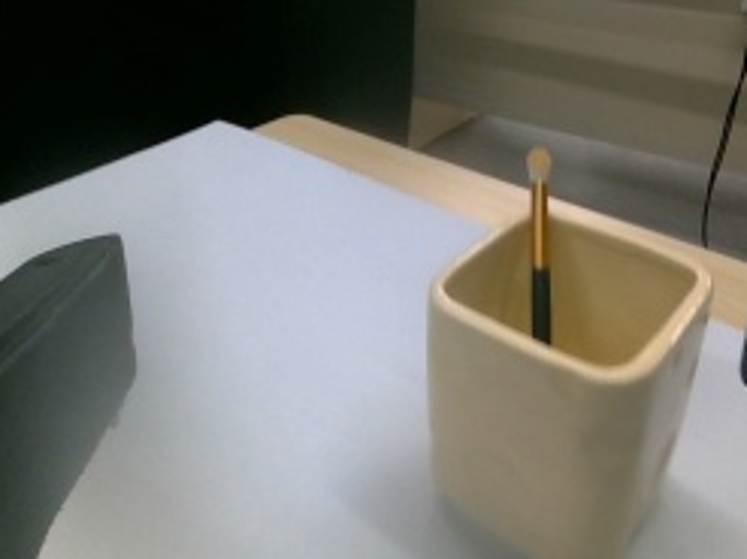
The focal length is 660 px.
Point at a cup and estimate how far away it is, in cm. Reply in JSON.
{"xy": [557, 415], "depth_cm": 20.8}
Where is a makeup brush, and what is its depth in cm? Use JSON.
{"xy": [539, 158], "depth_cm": 26.8}
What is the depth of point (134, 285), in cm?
43.5
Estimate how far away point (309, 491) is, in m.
0.293
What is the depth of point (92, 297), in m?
0.080
